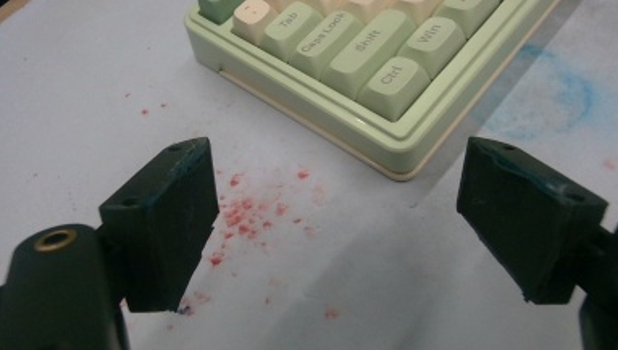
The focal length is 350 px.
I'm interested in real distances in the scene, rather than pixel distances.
Measured point to point, the spot at pixel (x=376, y=10) and the spot at pixel (x=497, y=208) are 4 inches apart.
From the lens, the spot at pixel (x=555, y=155) is about 5 inches away.
From the viewpoint of this photo, the spot at pixel (x=497, y=208) is 3 inches away.
The distance between the lens and the spot at pixel (x=407, y=308) is 4 inches.
From the spot at pixel (x=518, y=42) to the spot at pixel (x=407, y=308) it is 5 inches.
In this image, the depth of the spot at pixel (x=376, y=10) is roughly 6 inches.
